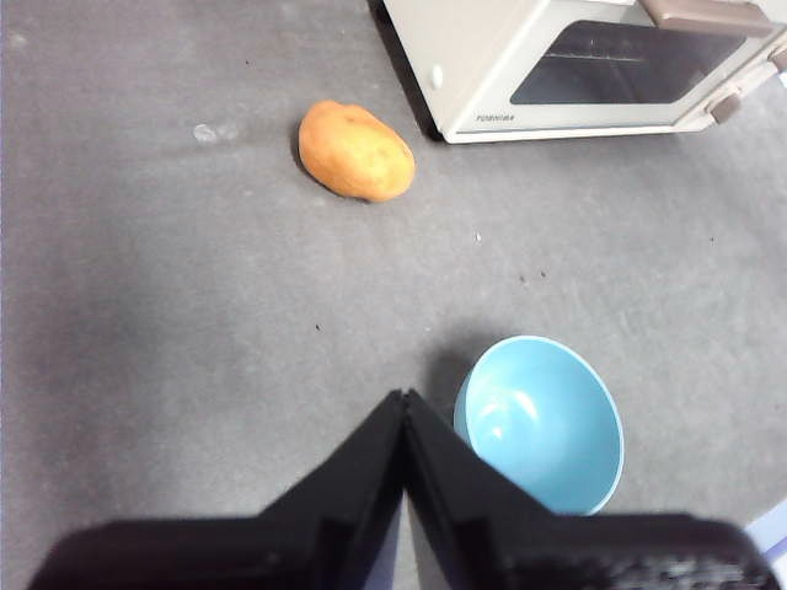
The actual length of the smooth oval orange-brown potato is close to 3.6 inches.
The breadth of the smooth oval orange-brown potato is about 2.5 inches.
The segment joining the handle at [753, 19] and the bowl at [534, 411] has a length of 13.4 inches.
